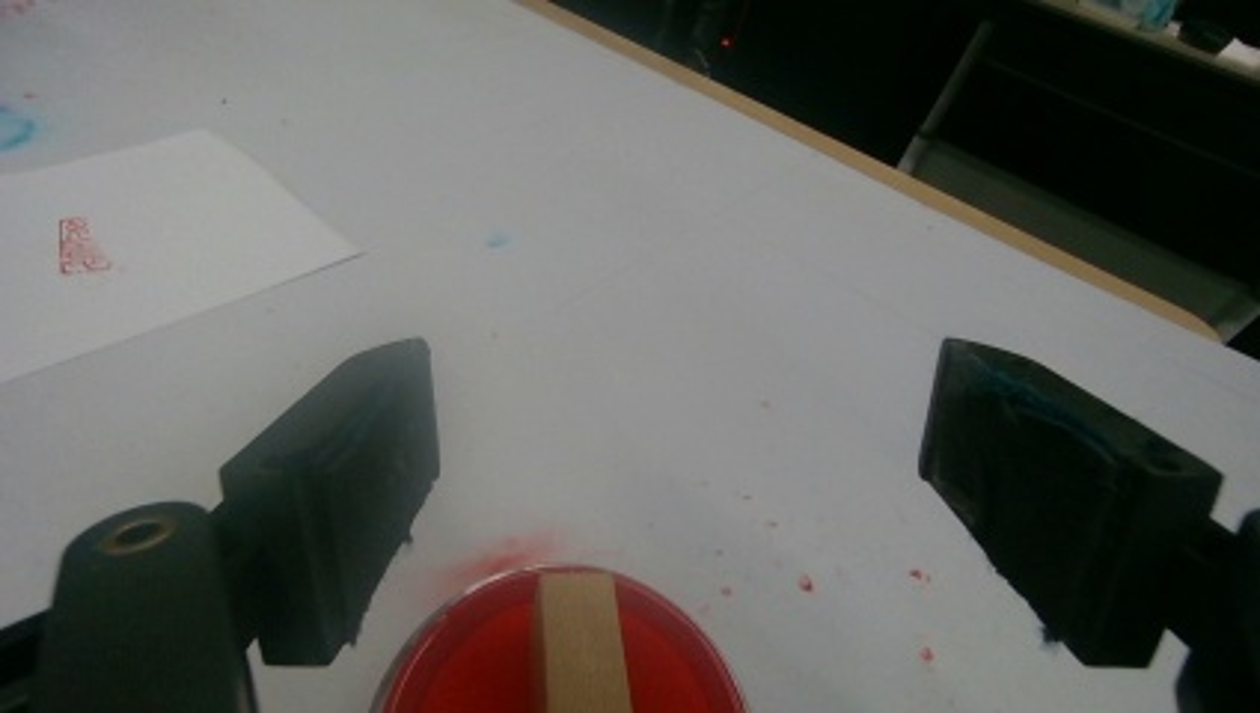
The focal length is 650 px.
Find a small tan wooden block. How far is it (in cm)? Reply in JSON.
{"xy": [580, 652], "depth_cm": 12.0}
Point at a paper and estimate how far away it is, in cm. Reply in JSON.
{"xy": [150, 230], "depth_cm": 22.9}
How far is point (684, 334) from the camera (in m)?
0.26
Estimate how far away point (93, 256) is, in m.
0.21
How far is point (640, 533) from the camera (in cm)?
18.5
